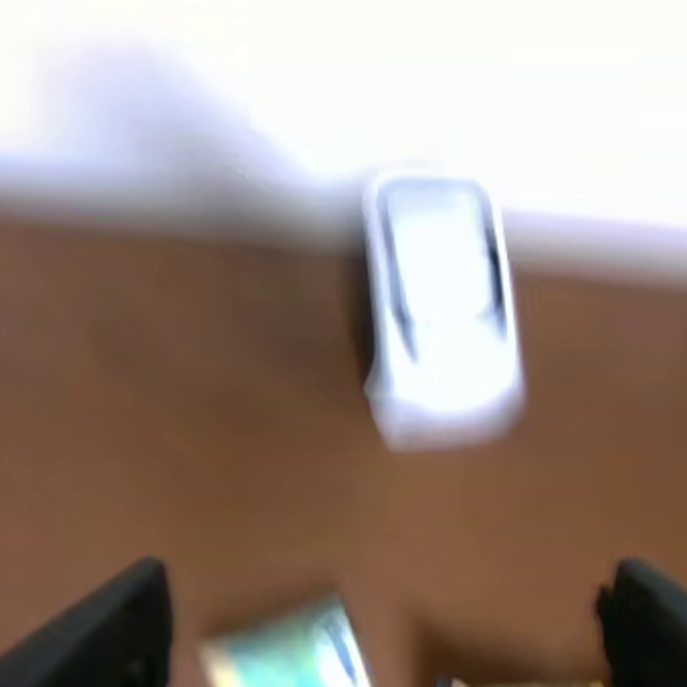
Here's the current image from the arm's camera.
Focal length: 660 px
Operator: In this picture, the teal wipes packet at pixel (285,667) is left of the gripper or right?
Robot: Left, no doubt.
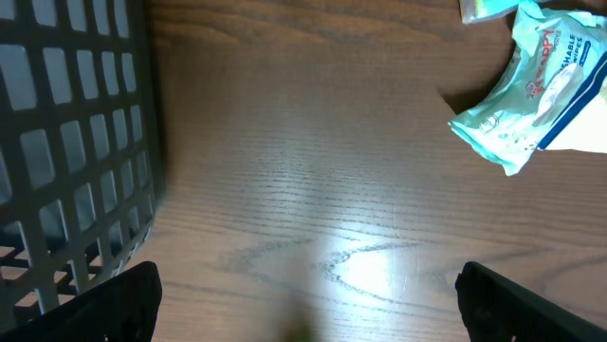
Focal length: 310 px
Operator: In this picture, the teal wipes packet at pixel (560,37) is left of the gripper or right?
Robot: Right, no doubt.
